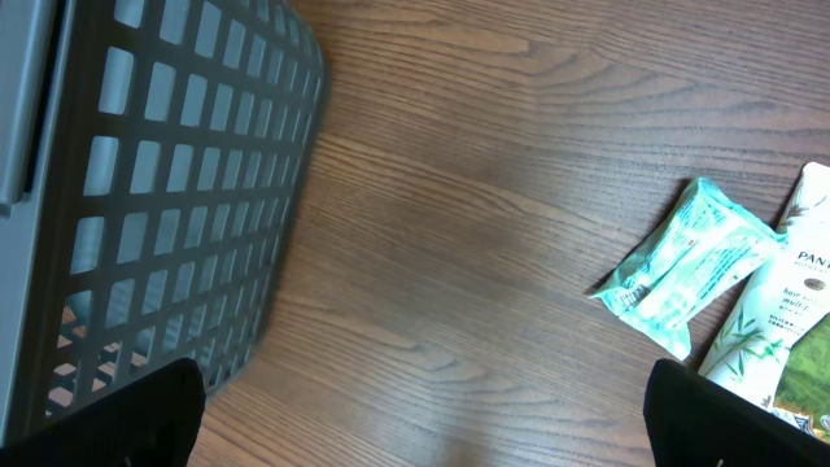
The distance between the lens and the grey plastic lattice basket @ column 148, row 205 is 210 mm.
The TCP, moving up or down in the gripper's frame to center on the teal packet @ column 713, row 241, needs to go 66 mm down.
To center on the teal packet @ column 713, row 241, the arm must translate right.
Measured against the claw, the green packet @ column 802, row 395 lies right.
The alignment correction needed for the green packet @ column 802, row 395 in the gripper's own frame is 281 mm to the right and 166 mm down.
